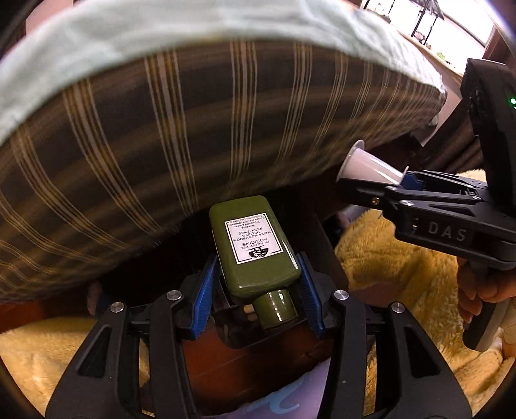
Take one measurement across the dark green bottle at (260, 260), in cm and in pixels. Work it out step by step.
True size ≈ 3.9 cm
Edge pixels: (222, 271), (293, 252)
Size in the image = √((293 − 222)² + (271 − 252)²) = 73 px
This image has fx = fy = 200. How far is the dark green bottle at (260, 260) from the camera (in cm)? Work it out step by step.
Depth = focal length × true size ÷ size in the image = 200 × 3.9 ÷ 73 = 10.7 cm
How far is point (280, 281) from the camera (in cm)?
9.4
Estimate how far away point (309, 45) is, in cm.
8.5
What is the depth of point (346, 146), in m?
0.22
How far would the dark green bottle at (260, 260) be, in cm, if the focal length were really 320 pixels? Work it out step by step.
Depth = focal length × true size ÷ size in the image = 320 × 3.9 ÷ 73 = 17.1 cm
